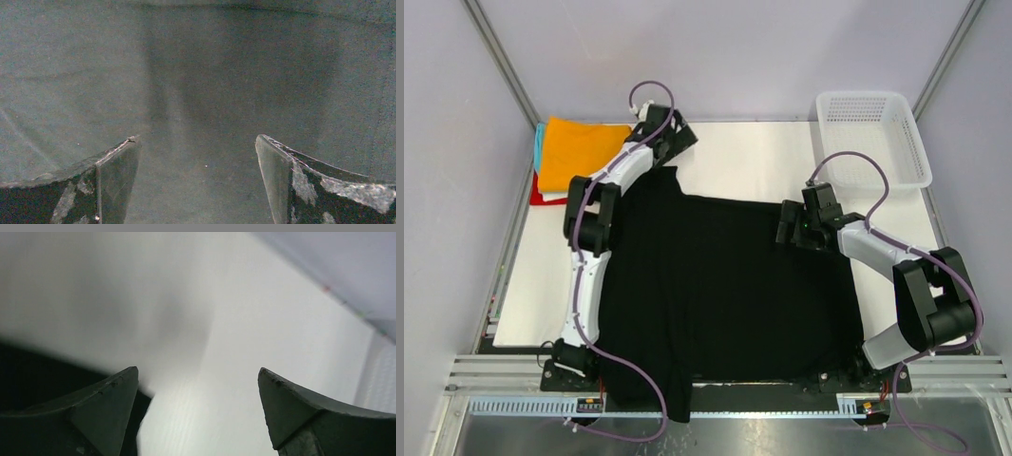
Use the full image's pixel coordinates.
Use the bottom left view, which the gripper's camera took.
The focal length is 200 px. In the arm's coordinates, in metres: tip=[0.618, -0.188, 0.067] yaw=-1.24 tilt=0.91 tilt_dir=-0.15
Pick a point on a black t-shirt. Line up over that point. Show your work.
Black t-shirt: at (28, 372)
Spot straight below the gripper: (170, 361)
Error right in the picture ≈ -0.107 m
Error up in the picture ≈ 0.001 m
Picture right, in the arm's axes = (cos(yaw), sin(yaw)) = (cos(-1.24), sin(-1.24)) = (0.325, -0.946)
Picture up, in the arm's axes = (-sin(yaw), cos(yaw)) = (0.946, 0.325)
Move = error right · picture right + error up · picture up = -0.107 · (0.325, -0.946) + 0.001 · (0.946, 0.325) = (-0.034, 0.102) m
New position = tip + move = (0.618, -0.188) + (-0.034, 0.102) = (0.584, -0.086) m
Distance to move = √((-0.034)² + 0.102²) = 0.108 m
Already lined up (within 0.02 m)? 0.108 ≥ 0.02, so no
